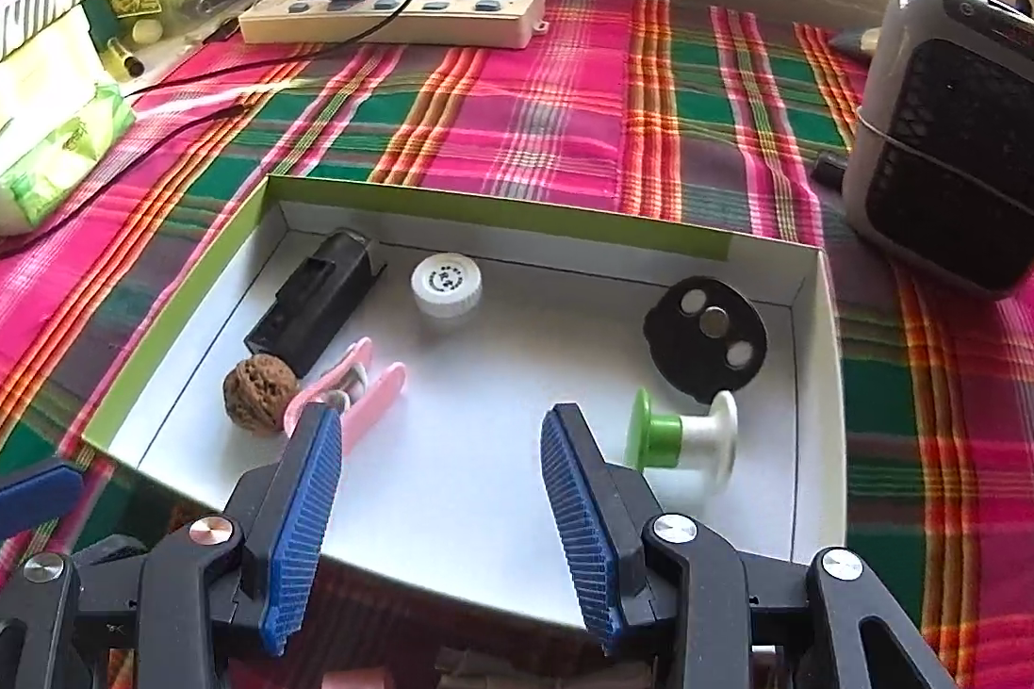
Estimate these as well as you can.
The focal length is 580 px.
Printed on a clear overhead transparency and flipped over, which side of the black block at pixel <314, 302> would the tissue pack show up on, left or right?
right
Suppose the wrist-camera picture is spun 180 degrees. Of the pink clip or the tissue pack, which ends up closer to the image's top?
the pink clip
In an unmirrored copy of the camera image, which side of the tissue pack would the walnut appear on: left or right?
right
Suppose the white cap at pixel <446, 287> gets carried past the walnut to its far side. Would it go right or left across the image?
left
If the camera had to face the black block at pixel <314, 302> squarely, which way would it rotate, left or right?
left
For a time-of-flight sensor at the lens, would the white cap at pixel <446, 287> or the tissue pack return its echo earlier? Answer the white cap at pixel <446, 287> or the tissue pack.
the white cap
